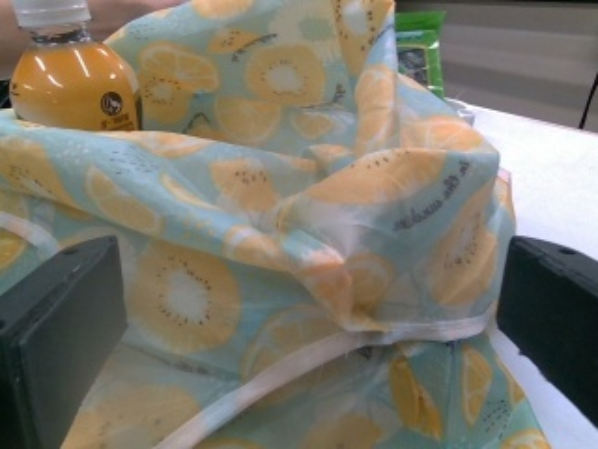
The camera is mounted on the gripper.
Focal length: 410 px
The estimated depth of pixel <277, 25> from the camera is 20 cm.
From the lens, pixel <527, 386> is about 19 cm away.
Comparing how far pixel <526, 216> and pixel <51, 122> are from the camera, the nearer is pixel <51, 122>.
